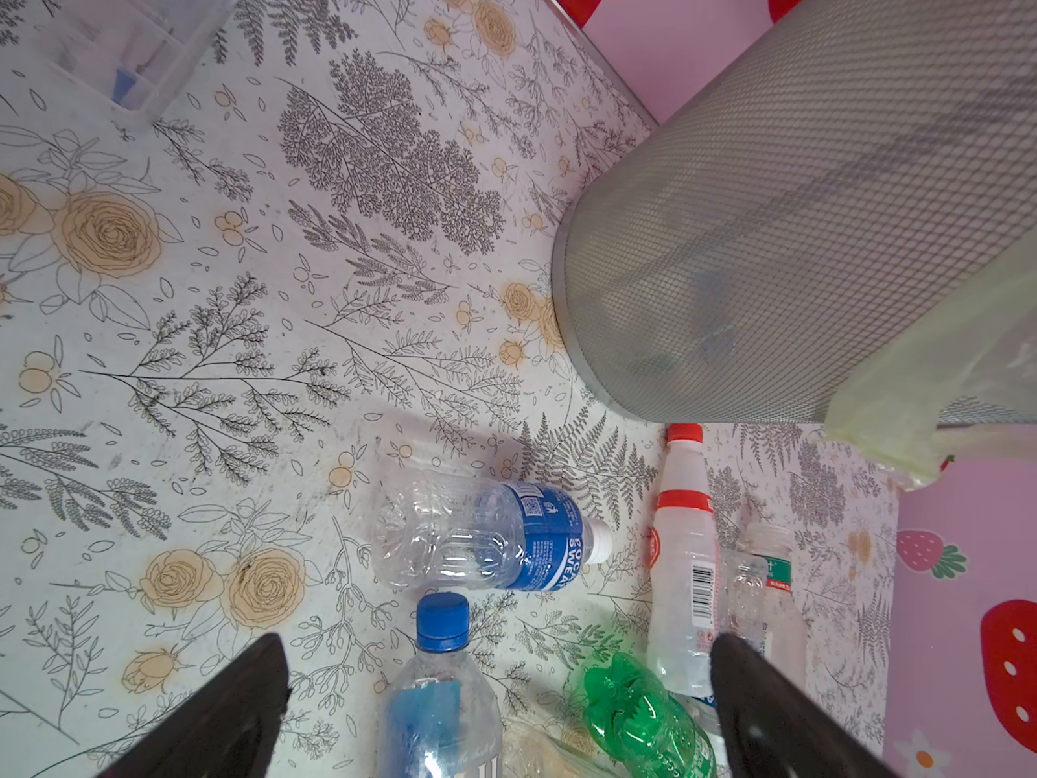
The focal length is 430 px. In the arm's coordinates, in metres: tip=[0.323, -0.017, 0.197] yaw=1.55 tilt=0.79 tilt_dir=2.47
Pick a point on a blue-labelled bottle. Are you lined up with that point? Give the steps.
Blue-labelled bottle: pixel (483, 539)
Going straight down, the gripper lands at: (326, 542)
Gap right in the image ≈ 0.071 m
Gap up in the image ≈ 0.003 m
Image right, in the arm's axes = (cos(yaw), sin(yaw)) = (cos(1.55), sin(1.55)) = (0.021, 1.000)
Image up, in the arm's axes = (-sin(yaw), cos(yaw)) = (-1.000, 0.021)
Move = gap right · image right + gap up · image up = 0.071 · (0.021, 1.000) + 0.003 · (-1.000, 0.021) = (-0.002, 0.071) m
Target = tip + move = (0.323, -0.017) + (-0.002, 0.071) = (0.321, 0.054) m
Length of the move = √((-0.002)² + 0.071²) = 0.071 m
Lined up (within 0.02 m)? 0.071 ≥ 0.02, so no
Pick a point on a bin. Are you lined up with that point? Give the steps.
Bin: pixel (807, 222)
Going straight down, the gripper lands at: (326, 542)
Gap right in the image ≈ 0.160 m
Gap up in the image ≈ 0.140 m
Image right, in the arm's axes = (cos(yaw), sin(yaw)) = (cos(1.55), sin(1.55)) = (0.021, 1.000)
Image up, in the arm's axes = (-sin(yaw), cos(yaw)) = (-1.000, 0.021)
Move = gap right · image right + gap up · image up = 0.160 · (0.021, 1.000) + 0.140 · (-1.000, 0.021) = (-0.137, 0.163) m
Target = tip + move = (0.323, -0.017) + (-0.137, 0.163) = (0.186, 0.146) m
Length of the move = √((-0.137)² + 0.163²) = 0.213 m
Lined up (within 0.02 m)? 0.213 ≥ 0.02, so no
